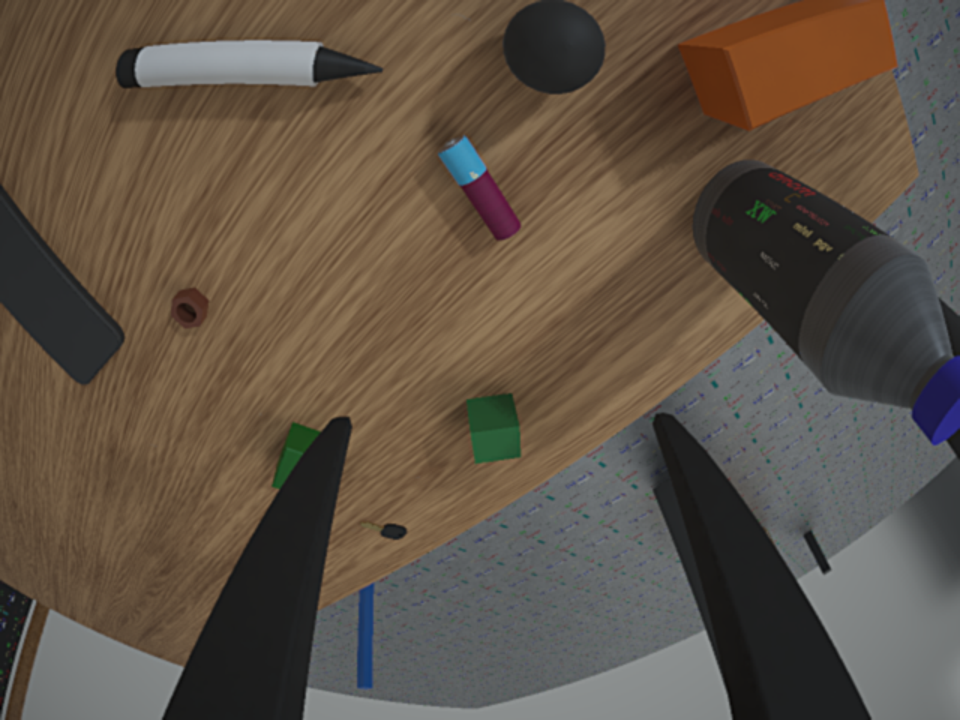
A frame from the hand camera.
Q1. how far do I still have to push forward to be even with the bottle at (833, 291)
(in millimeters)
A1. The along-axis distance from the fingertips to the bottle at (833, 291) works out to 22 mm.

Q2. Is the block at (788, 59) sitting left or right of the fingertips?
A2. Aligning the TCP with the block at (788, 59) requires a shift to the right.

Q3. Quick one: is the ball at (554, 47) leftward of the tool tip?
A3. no

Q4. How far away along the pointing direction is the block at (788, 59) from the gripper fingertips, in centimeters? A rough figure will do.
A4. Counting only the direction the gripper points, the block at (788, 59) is ahead of the jaw tips by 9 cm.

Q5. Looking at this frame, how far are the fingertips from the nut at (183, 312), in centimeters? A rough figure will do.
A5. The separation between the fingertips and the nut at (183, 312) measures 20 cm.

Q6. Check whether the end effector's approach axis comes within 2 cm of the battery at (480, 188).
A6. no

